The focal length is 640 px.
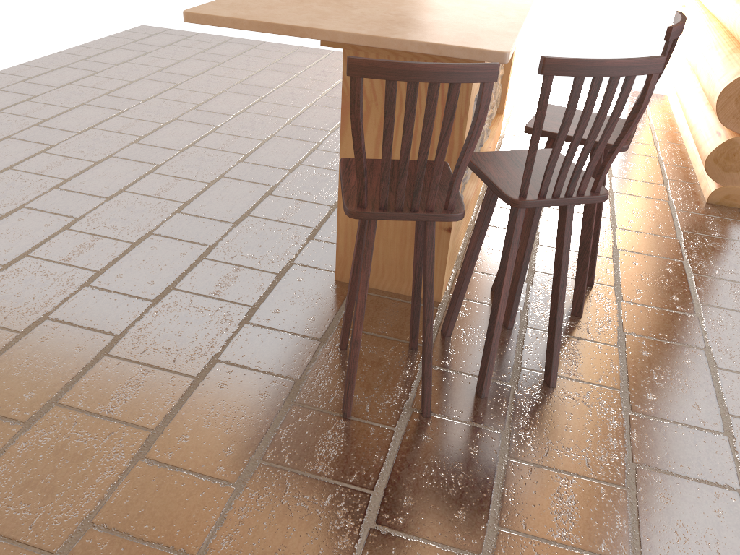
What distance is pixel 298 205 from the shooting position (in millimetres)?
3852

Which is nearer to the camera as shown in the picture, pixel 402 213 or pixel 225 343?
pixel 402 213

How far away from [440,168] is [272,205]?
2107 millimetres

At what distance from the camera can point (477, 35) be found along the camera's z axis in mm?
2285

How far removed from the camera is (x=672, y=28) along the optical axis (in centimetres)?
230

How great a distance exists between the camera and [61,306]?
9.42ft

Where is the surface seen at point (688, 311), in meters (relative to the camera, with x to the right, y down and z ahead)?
(1.56, 0.16, 3.14)

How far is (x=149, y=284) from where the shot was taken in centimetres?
306

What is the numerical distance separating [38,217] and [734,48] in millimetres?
4489

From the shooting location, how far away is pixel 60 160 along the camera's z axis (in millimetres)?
4193

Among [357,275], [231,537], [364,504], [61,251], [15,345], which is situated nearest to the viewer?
[231,537]

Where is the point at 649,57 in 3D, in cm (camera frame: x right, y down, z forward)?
(82, -64, 187)

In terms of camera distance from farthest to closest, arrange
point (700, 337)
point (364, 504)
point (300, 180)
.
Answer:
point (300, 180)
point (700, 337)
point (364, 504)

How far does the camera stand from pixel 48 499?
202cm

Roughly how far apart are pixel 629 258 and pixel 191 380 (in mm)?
2425

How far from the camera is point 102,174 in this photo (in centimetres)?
406

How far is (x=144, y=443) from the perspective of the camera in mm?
2237

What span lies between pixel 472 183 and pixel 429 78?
2.14 m

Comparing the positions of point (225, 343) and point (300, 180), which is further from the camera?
point (300, 180)

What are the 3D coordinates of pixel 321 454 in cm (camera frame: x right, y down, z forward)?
(-17, 62, 224)

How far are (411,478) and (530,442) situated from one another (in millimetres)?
482

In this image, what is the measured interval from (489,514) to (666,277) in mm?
1932

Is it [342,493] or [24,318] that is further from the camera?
[24,318]
